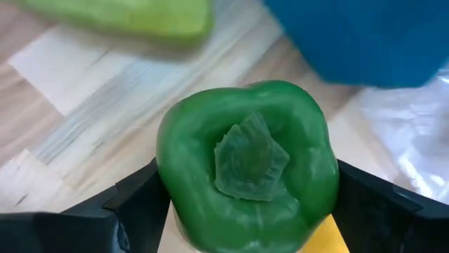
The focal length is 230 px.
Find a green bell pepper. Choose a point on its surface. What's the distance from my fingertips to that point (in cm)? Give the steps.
Where the fingertips would meet: pixel (247, 168), depth ≈ 11.0 cm
Green bell pepper: pixel (245, 165), depth ≈ 7.9 cm
Ahead = object depth - fingertip depth = 7.9 - 11.0 = -3.1 cm
Right of the fingertips ≈ -0.4 cm
Down from the fingertips ≈ -0.6 cm
Distance = √(ahead² + right² + down²) = √((-3.1)² + (-0.4)² + (-0.6)²) = 3.2 cm
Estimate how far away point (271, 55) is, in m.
0.177
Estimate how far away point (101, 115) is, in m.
0.149
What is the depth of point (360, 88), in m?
0.198
